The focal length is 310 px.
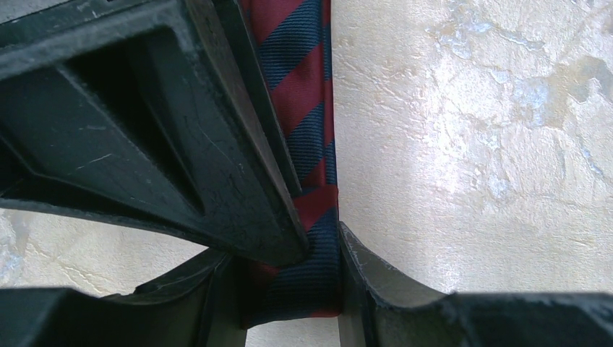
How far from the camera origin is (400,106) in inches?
6.02

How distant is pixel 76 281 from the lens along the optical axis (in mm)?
163

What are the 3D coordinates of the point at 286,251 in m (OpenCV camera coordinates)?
(-0.008, 0.025, 0.103)

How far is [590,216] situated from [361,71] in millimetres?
128

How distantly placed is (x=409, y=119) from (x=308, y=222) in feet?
0.24

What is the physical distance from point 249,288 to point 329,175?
0.204ft

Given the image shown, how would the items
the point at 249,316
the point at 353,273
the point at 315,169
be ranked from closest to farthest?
1. the point at 353,273
2. the point at 249,316
3. the point at 315,169

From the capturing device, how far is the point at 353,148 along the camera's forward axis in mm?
154

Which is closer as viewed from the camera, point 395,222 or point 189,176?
point 189,176

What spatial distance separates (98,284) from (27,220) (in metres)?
0.05

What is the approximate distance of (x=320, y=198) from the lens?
137mm

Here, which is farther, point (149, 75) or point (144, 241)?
point (144, 241)

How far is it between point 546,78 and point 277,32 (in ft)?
0.43

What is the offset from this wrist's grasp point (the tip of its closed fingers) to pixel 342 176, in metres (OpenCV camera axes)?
(0.023, -0.023, 0.006)

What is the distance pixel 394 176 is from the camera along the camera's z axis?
152 millimetres

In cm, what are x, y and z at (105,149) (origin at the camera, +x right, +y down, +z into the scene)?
(-4.7, -0.6, 7.1)

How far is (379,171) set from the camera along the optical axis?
0.502 feet

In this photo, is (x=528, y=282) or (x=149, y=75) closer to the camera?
(x=149, y=75)

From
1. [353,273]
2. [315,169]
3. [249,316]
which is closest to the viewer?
[353,273]

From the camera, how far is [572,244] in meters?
0.15

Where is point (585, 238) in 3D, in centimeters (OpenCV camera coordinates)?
(13.0, 3.0, 14.5)

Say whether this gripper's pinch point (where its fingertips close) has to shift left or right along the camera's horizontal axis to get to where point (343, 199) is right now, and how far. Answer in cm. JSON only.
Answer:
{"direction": "right", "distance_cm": 2.4}

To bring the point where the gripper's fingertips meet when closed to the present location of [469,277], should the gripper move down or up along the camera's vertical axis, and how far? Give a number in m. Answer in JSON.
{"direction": "down", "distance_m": 0.025}

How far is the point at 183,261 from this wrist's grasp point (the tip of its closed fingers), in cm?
6.2

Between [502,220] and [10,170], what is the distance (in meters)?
0.18

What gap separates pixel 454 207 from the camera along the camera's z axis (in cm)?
15.0

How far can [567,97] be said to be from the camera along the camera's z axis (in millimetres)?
147
